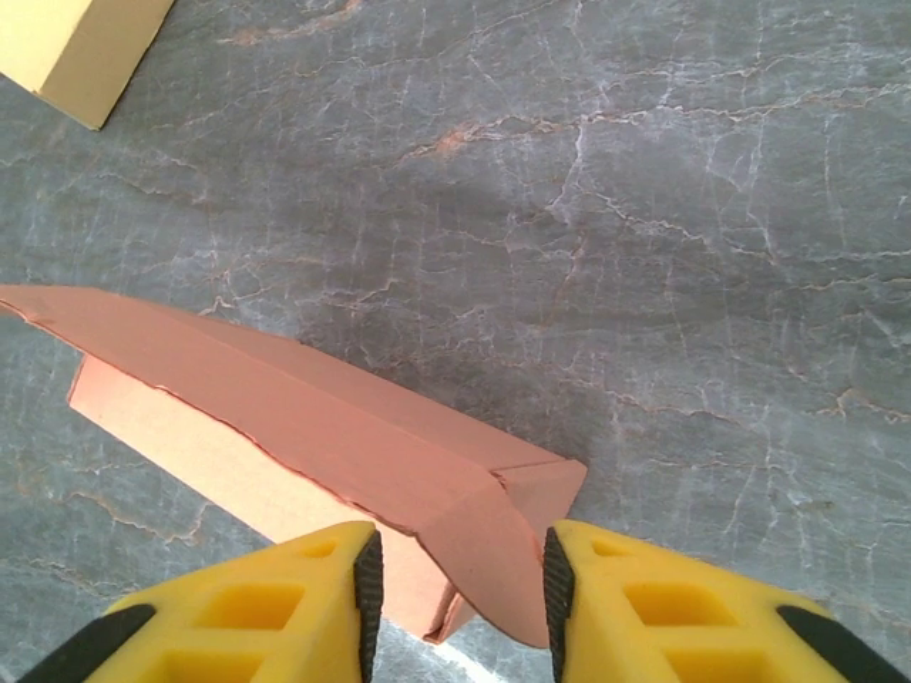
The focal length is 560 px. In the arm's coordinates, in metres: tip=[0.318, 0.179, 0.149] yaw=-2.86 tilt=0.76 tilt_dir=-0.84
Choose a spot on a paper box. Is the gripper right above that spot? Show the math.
Paper box: pixel (295, 440)
Going straight down, the gripper lands at: (496, 534)
Gap right in the picture ≈ -0.038 m
Gap up in the picture ≈ 0.017 m
Picture right, in the arm's axes = (cos(yaw), sin(yaw)) = (cos(-2.86), sin(-2.86)) = (-0.961, -0.278)
Picture up, in the arm's axes = (-sin(yaw), cos(yaw)) = (0.278, -0.961)
Move = gap right × picture right + gap up × picture up = -0.038 × (-0.961, -0.278) + 0.017 × (0.278, -0.961) = (0.041, -0.006) m
Goal = tip + move = (0.318, 0.179) + (0.041, -0.006) = (0.359, 0.173) m
Length of the move = √(0.041² + (-0.006)²) = 0.041 m
Lined up (within 0.02 m)? 0.041 ≥ 0.02, so no
